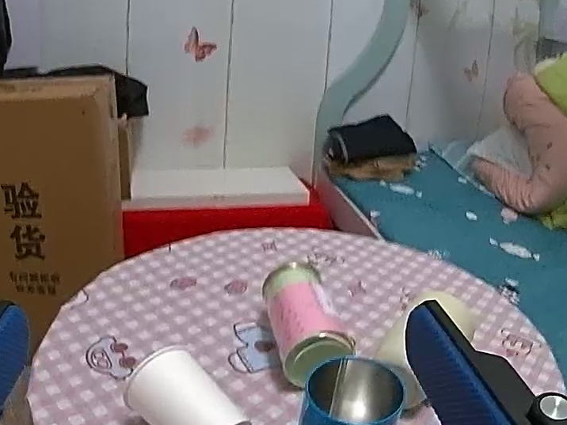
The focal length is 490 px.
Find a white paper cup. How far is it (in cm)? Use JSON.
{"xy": [186, 407], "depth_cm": 32.7}
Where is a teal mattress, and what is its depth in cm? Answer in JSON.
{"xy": [533, 244], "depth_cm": 124.0}
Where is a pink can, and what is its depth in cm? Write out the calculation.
Location: (302, 322)
Opposite edges: (272, 337), (329, 305)
Span in pixels = √((329 − 272)² + (337 − 305)²) = 65 px
Actual span ≈ 6.0 cm
Distance = focal length × actual span ÷ span in pixels = 490 × 6.0 ÷ 65 = 45.2 cm
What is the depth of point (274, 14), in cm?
179.5
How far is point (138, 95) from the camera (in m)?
1.649
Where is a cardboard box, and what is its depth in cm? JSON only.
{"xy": [34, 205], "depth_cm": 117.8}
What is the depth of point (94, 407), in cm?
38.3
